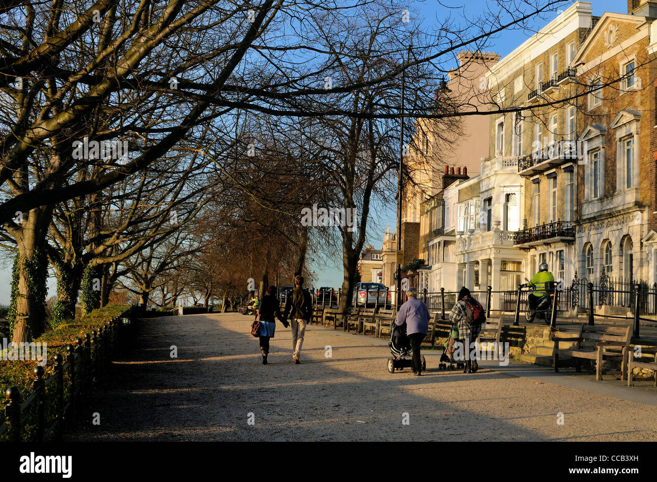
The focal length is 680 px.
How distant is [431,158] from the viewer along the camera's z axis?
86.4ft

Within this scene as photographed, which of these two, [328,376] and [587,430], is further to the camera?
[328,376]

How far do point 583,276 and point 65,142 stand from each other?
3048cm

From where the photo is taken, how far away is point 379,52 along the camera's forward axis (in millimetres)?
7961

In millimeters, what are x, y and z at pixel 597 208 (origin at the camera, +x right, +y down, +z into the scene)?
(12829, -1559, 32431)

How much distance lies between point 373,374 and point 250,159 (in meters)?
6.13

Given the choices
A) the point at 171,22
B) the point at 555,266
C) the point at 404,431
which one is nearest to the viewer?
the point at 171,22

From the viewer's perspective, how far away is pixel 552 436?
8134 mm

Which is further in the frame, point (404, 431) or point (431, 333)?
point (431, 333)

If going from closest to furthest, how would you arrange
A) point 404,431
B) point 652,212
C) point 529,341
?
point 404,431 < point 529,341 < point 652,212

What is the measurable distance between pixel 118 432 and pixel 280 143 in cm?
482

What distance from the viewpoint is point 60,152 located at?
897cm

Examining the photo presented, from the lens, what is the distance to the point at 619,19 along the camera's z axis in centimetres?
3024

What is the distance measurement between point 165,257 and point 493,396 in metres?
45.0

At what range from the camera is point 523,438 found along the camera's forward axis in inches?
315

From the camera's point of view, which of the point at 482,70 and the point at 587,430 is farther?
the point at 482,70

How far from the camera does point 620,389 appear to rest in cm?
1233

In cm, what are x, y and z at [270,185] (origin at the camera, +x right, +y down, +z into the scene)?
(-134, -128, 1570)

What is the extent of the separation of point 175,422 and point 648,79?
25.4 meters

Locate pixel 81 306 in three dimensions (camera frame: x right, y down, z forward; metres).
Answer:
(-11.93, 3.17, 32.88)

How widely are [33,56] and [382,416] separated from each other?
6.31m

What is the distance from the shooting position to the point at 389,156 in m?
27.4

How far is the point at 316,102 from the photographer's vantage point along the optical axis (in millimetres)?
7949
